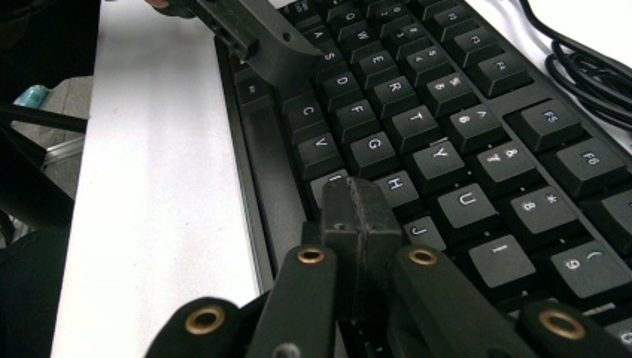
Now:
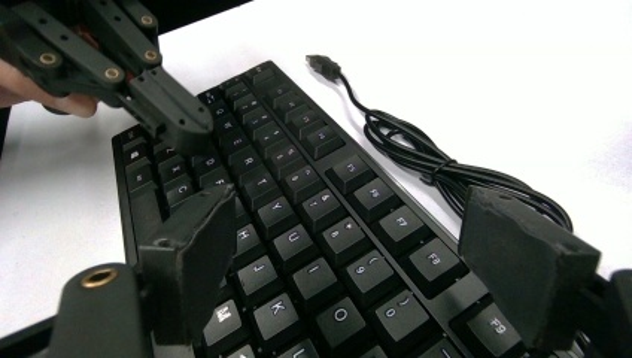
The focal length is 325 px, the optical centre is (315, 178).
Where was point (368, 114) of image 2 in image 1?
[559, 41]
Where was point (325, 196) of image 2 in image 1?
[511, 151]
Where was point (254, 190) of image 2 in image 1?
[405, 126]
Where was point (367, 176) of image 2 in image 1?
[575, 132]
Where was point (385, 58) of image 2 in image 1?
out of view
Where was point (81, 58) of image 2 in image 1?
out of view
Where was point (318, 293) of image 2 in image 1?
[508, 281]
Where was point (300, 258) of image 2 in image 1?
[476, 229]
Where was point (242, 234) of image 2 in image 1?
[393, 183]
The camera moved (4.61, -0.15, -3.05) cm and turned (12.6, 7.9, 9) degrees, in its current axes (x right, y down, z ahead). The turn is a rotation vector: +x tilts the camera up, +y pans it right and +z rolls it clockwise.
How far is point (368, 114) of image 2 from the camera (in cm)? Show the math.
Match in image 1: (559, 41)
Lens distortion: small
With the camera's turn undone = (559, 41) rotated by (-12.6, -7.9, -9) degrees = (466, 99)
Parallax in x = 466 − 368 = 98 px
Pixels from centre = 466 − 315 = 151 px
Depth = (focal length × move right − pixels from centre × move ahead) / parallax = (325 × 4.61 − 151 × (-3.05)) / 98 = (1498.25 − (-460.55)) / 98 = 1958.8 / 98 = 20.0 cm
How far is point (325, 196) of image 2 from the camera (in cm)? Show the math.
Match in image 1: (511, 151)
Lens distortion: small
With the camera's turn undone = (511, 151) rotated by (-12.6, -7.9, -9) degrees = (453, 197)
Parallax in x = 453 − 325 = 128 px
Pixels from centre = 453 − 315 = 138 px
Depth = (focal length × move right − pixels from centre × move ahead) / parallax = (325 × 4.61 − 138 × (-3.05)) / 128 = (1498.25 − (-420.9)) / 128 = 1919.15 / 128 = 15.0 cm
